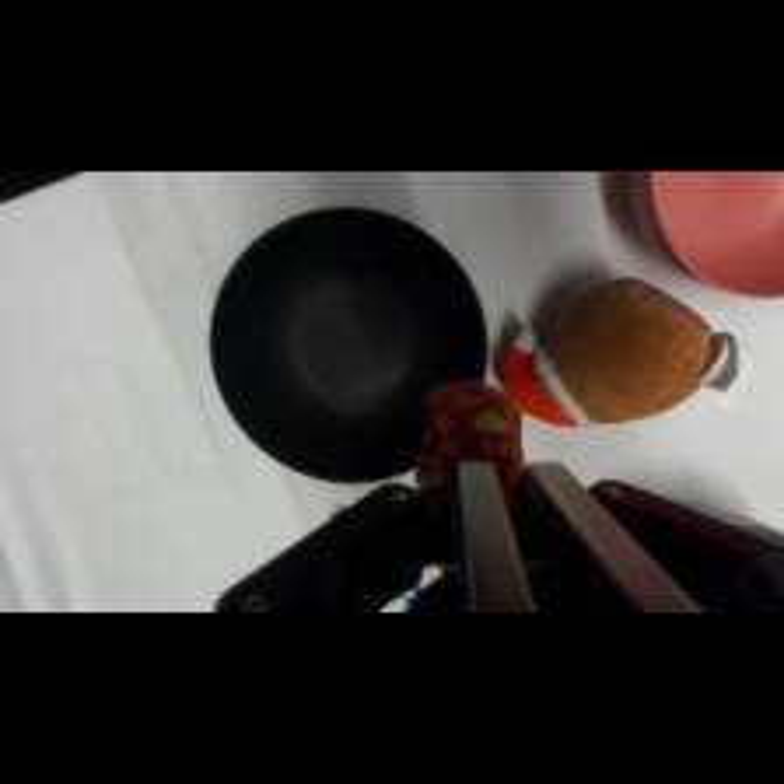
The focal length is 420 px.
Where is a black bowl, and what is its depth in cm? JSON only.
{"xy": [334, 330], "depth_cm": 31.8}
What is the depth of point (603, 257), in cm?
31.2
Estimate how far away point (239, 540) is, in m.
0.358
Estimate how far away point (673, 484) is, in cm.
35.4
